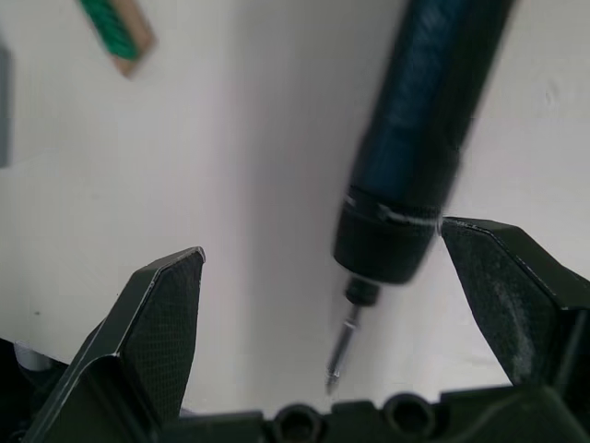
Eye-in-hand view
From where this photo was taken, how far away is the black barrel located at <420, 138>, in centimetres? 12.6 centimetres
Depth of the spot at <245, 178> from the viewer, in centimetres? 18.7 centimetres
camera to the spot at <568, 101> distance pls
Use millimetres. 127 millimetres
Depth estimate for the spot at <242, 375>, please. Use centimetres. 21.5 centimetres
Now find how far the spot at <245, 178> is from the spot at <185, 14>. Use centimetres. 8.4 centimetres
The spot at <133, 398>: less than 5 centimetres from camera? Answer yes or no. No
